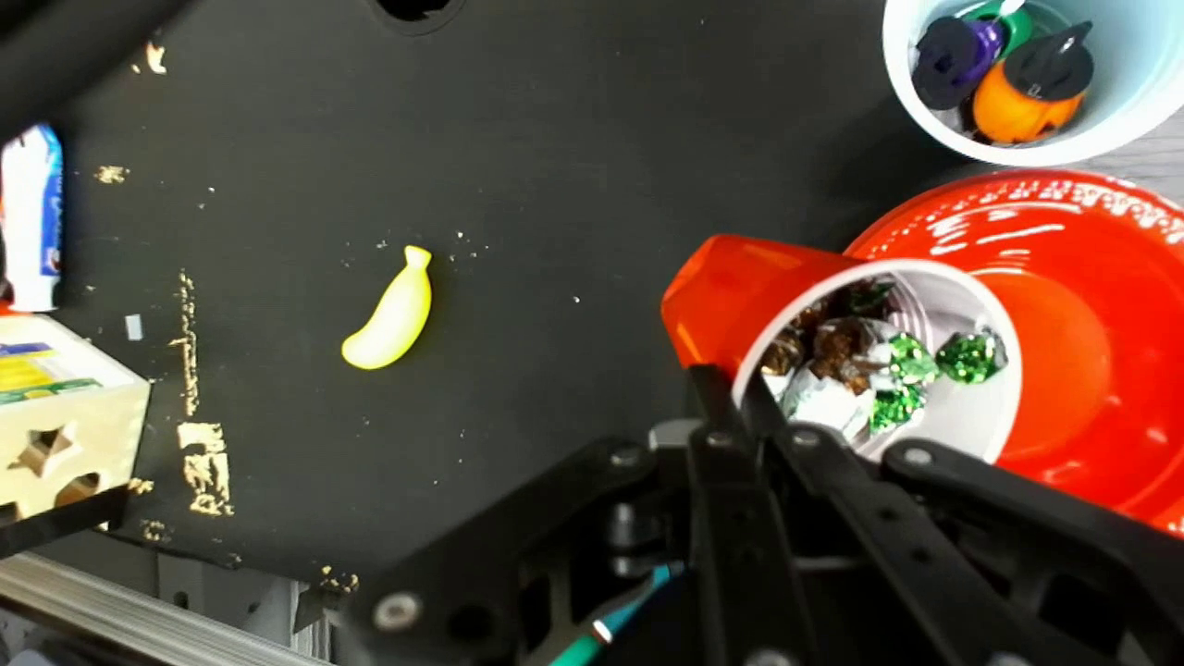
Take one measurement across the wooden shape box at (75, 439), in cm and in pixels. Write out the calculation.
Real size ≈ 14.1 cm
Edge pixels: (75, 334), (75, 500)
Apparent size = 500 - 334 = 166 px
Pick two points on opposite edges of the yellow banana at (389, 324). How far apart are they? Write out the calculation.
Real size ≈ 8.5 cm
Edge pixels: (361, 369), (430, 263)
Apparent size = √((430 - 361)² + (369 - 263)²) = 126 px
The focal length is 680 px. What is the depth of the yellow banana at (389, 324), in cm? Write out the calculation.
Distance from the camera = focal length × real size / apparent size = 680 × 8.5 / 126 = 45.9 cm
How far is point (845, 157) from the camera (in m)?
0.351
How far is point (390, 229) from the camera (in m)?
0.457
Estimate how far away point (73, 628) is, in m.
0.559
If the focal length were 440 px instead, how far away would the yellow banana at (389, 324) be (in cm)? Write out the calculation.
Distance from the camera = focal length × real size / apparent size = 440 × 8.5 / 126 = 29.7 cm
